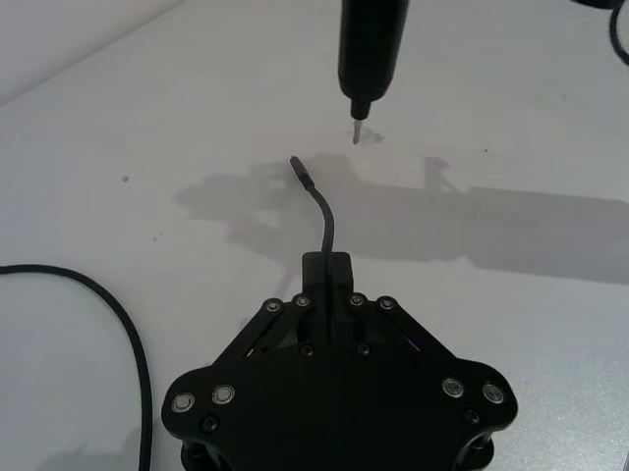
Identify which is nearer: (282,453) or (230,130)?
(282,453)

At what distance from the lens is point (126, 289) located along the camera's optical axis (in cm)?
22.4

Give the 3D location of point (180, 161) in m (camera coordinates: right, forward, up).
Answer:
(-0.100, 0.286, 0.058)

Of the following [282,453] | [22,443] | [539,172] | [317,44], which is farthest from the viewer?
[317,44]

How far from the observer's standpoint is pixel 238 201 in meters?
0.259

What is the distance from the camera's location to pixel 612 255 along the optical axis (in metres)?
0.218

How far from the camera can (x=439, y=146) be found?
0.280 metres

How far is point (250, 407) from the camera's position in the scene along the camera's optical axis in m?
0.095

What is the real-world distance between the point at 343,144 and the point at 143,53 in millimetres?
246

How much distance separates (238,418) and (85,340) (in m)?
0.157

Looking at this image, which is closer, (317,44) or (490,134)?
(490,134)

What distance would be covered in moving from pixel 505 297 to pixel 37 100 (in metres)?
0.408

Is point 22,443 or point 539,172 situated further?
point 539,172

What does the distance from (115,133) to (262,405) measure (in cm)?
29.0

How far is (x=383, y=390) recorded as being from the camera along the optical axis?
0.323 feet

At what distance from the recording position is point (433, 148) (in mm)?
279

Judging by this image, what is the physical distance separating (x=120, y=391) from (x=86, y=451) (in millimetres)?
28

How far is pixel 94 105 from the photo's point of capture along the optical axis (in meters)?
0.335

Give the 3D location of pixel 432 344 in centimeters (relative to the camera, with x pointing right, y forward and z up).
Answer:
(3.8, 12.6, -3.4)

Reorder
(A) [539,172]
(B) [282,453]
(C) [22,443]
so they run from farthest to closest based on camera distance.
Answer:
(A) [539,172] → (C) [22,443] → (B) [282,453]

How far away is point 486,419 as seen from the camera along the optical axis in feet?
0.303

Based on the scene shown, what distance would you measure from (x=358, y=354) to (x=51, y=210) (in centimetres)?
25.4

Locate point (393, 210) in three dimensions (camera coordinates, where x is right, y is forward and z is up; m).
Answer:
(0.050, 0.248, 0.019)
